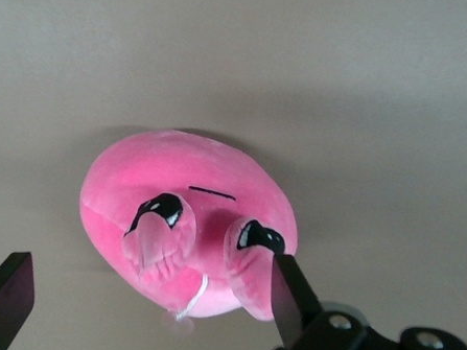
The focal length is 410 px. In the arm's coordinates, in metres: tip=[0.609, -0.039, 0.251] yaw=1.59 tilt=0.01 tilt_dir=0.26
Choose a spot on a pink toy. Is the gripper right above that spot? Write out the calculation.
Pink toy: pixel (185, 214)
Spot straight below the gripper: (160, 213)
Offset right in the image ≈ 0.015 m
Offset up in the image ≈ -0.003 m
Image right, in the arm's axes = (cos(yaw), sin(yaw)) = (cos(1.59), sin(1.59)) = (-0.019, 1.000)
Image up, in the arm's axes = (-sin(yaw), cos(yaw)) = (-1.000, -0.019)
Move = offset right × image right + offset up × image up = 0.015 × (-0.019, 1.000) + (-0.003) × (-1.000, -0.019) = (0.003, 0.015) m
New position = tip + move = (0.609, -0.039) + (0.003, 0.015) = (0.612, -0.024) m
Distance to move = √(0.003² + 0.015²) = 0.015 m
Lined up (within 0.02 m)? 0.015 < 0.02, so yes
